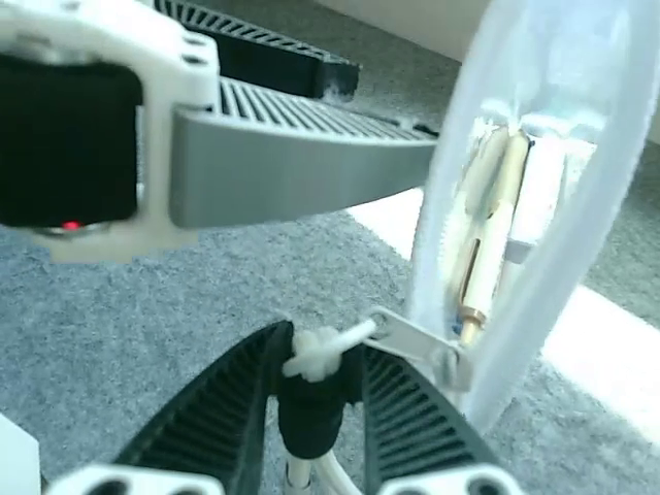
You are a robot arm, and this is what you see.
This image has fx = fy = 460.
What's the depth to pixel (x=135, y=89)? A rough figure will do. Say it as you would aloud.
seven centimetres
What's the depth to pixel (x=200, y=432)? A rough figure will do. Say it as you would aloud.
nine centimetres
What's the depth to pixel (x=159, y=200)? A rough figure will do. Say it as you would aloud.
eight centimetres
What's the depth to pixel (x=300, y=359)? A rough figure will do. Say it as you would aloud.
eleven centimetres
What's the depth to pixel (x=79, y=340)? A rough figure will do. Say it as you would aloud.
twenty-eight centimetres
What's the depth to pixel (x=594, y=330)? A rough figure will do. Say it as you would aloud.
twenty-nine centimetres
